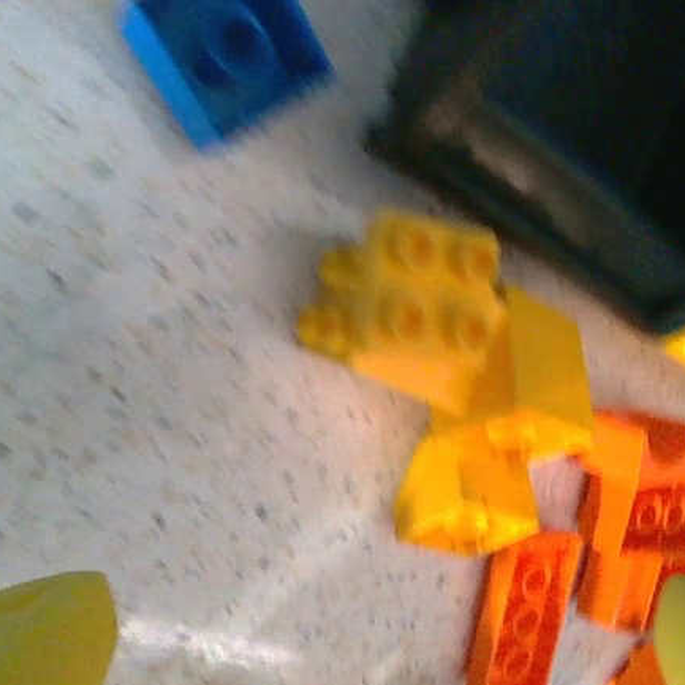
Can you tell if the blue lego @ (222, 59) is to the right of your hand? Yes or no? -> no
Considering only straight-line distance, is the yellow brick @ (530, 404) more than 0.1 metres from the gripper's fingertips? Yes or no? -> no
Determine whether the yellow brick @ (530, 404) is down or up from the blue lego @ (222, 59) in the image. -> down
